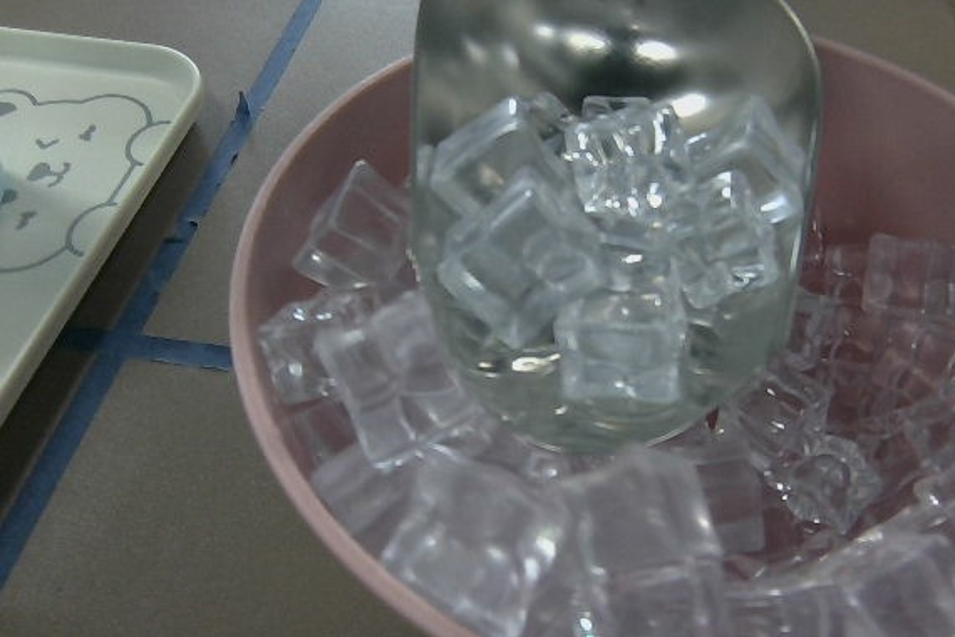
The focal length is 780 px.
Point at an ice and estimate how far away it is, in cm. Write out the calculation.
Location: (356, 243)
Opposite edges: (322, 208), (399, 268)
Size in the image = √((399 - 322)² + (268 - 208)²) = 98 px
Actual size ≈ 2.4 cm
Distance from the camera = focal length × actual size / size in the image = 780 × 2.4 / 98 = 19.1 cm
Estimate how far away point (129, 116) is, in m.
0.33
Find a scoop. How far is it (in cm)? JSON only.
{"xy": [657, 17], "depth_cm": 21.7}
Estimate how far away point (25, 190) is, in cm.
30.5
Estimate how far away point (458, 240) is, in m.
0.18
